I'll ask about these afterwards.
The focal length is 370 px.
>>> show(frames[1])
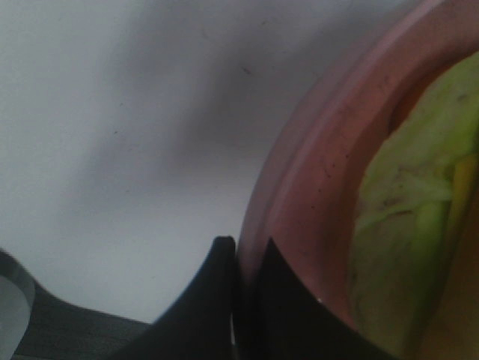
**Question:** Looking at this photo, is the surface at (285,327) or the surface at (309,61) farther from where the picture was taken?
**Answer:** I'd go with the surface at (309,61).

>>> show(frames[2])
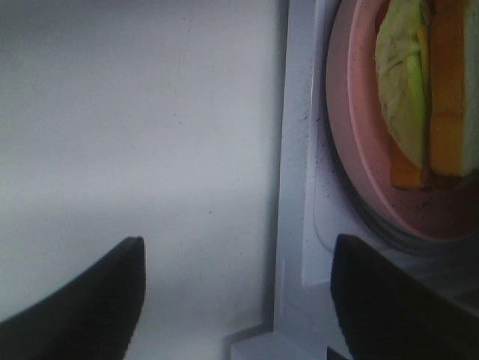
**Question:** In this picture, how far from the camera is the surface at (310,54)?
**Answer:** Roughly 23.9 cm.

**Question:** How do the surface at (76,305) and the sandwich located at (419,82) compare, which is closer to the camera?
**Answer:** It looks like the surface at (76,305) is nearer.

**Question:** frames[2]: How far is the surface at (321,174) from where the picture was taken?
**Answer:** 24.7 cm or so.

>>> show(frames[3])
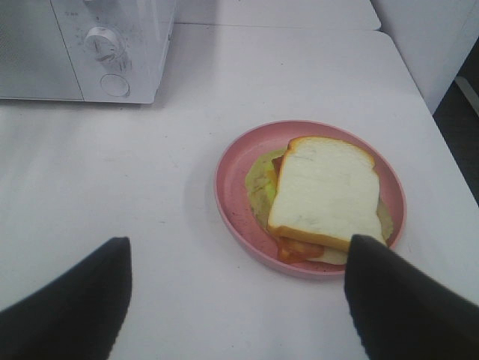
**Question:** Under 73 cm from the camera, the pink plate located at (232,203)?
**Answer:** Yes

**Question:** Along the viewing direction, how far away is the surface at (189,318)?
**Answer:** Looks like 34.7 cm.

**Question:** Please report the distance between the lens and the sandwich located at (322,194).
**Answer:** The camera is 38.2 cm from the sandwich located at (322,194).

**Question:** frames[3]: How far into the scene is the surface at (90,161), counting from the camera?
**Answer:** About 46.7 cm from the camera.

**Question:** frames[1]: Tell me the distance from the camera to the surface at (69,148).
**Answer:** Looks like 18.7 cm.

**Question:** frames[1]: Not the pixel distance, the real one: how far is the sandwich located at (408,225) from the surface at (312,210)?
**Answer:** Roughly 2.8 cm.

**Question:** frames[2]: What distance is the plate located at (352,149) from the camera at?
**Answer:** Its depth is about 21.5 cm.

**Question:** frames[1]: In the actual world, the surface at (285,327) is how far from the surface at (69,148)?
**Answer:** Roughly 15.5 cm.

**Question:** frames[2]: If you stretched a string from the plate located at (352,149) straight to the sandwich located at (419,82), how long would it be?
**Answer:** Roughly 7.6 cm.

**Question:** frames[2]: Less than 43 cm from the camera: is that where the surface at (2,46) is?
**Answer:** Yes

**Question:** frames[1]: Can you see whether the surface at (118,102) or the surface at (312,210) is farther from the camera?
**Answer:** The surface at (118,102) is the more distant one.

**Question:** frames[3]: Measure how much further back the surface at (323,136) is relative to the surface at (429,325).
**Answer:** It's 36.1 cm deeper.

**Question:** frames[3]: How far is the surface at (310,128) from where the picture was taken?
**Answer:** About 48.3 cm.

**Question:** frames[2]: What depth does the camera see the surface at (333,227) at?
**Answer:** 25.2 cm.

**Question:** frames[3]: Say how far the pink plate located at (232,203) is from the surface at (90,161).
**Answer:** I get 18.9 cm.

